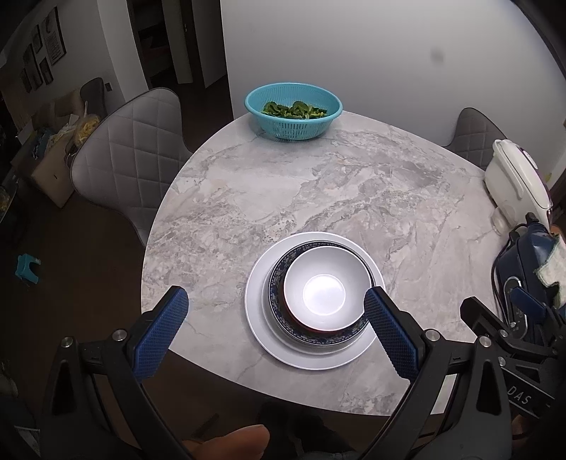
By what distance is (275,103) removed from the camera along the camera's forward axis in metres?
0.583

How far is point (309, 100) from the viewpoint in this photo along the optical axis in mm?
587

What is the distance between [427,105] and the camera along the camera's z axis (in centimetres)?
78.8

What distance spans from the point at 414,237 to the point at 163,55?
3526mm

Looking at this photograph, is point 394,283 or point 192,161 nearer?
point 394,283

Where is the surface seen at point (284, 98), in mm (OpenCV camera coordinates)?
(24, -397, 594)

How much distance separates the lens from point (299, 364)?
0.262 m

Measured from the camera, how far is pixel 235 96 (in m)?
1.137

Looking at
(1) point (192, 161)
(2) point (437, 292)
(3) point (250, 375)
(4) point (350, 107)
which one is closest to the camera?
(3) point (250, 375)

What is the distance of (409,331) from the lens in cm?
6.9

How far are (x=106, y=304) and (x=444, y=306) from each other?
62.96 inches

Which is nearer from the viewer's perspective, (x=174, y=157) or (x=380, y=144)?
(x=380, y=144)

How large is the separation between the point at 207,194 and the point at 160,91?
1.526ft

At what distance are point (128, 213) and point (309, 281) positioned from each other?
576mm

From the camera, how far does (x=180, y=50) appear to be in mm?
1886

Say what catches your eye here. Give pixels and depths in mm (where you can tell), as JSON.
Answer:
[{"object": "marble table", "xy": [318, 184], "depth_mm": 457}, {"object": "white appliance", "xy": [517, 177]}, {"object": "dark blue patterned plate", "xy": [279, 301], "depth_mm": 258}, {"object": "large white plate", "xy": [258, 318], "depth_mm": 299}, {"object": "white bowl", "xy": [327, 283], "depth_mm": 281}, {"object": "teal basket", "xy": [294, 110], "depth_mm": 578}]

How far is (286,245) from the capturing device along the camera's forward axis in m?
0.358

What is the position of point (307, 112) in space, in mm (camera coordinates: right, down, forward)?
(86, -322, 549)
